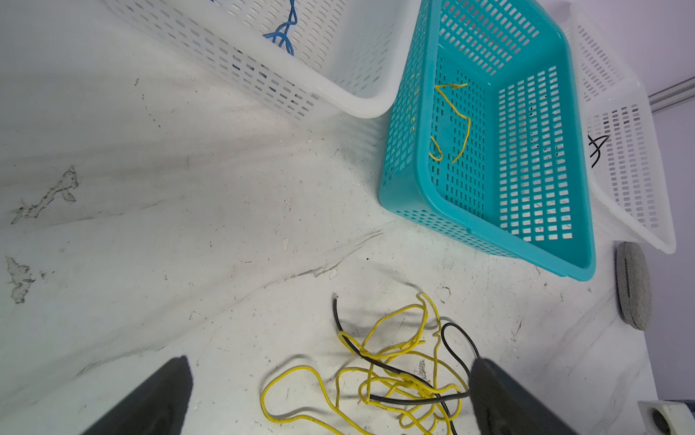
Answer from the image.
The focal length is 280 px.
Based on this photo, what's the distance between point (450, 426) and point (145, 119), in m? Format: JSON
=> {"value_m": 0.405}
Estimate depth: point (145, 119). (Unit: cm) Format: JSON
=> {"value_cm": 22.5}
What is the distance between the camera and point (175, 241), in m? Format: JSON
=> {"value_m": 0.219}
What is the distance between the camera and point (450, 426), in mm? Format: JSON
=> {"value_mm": 312}
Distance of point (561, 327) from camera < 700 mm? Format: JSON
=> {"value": true}
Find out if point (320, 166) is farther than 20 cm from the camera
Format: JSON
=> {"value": true}
